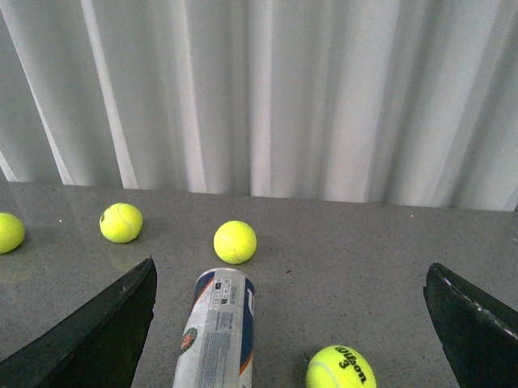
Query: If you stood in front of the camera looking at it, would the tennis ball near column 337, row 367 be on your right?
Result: no
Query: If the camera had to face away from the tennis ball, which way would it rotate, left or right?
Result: left
